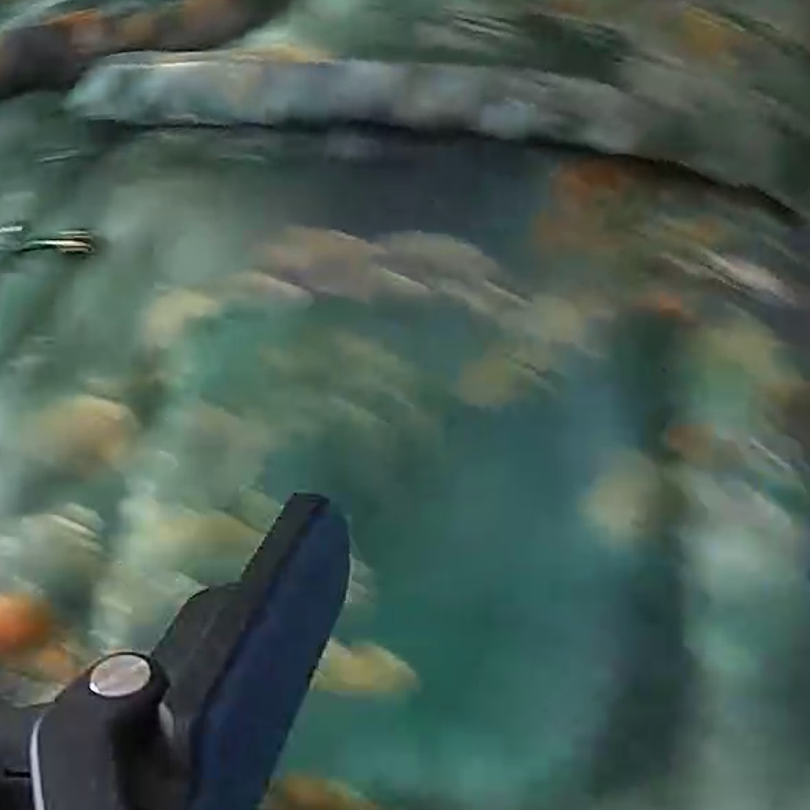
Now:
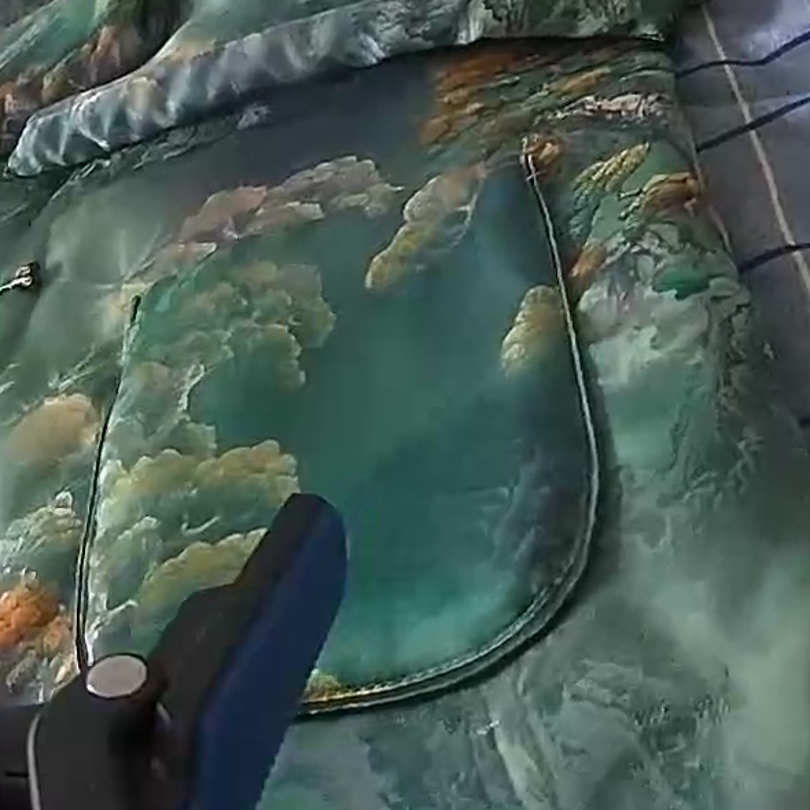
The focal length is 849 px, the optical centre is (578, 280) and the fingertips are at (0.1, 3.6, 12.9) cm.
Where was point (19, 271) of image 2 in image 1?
[69, 232]
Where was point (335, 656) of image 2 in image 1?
[368, 771]
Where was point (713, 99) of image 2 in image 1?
out of view
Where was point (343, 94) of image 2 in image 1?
[449, 157]
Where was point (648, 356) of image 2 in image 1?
[741, 561]
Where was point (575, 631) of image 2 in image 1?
out of view
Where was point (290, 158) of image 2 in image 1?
[389, 215]
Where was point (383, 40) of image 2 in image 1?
[517, 120]
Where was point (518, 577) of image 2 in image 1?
[574, 745]
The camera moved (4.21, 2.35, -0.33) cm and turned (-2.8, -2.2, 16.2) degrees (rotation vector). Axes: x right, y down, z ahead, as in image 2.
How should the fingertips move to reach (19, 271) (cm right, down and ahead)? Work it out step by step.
Same point in image 1: (69, 232)
Lens distortion: too large to triangulate
Estimated depth ≈ 27.3 cm
Right of the camera ≈ -21.4 cm
Down from the camera ≈ -0.3 cm
From the fingertips = (right, down, depth) − fingertips = (-21.4, -0.3, 27.3) − (0.1, 3.6, 12.9) = (-21.5, -3.9, 14.4) cm
Is that point where the fingertips would close? no
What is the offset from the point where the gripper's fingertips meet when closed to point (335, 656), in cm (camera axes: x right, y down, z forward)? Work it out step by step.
Same point in image 1: (368, 771)
Lens distortion: too large to triangulate
Estimated depth ≈ 15.5 cm
Right of the camera ≈ -4.9 cm
Down from the camera ≈ 7.6 cm
From the fingertips = (right, down, depth) − fingertips = (-4.9, 7.6, 15.5) − (0.1, 3.6, 12.9) = (-5.0, 4.0, 2.6) cm
Is that point where the fingertips would close? no
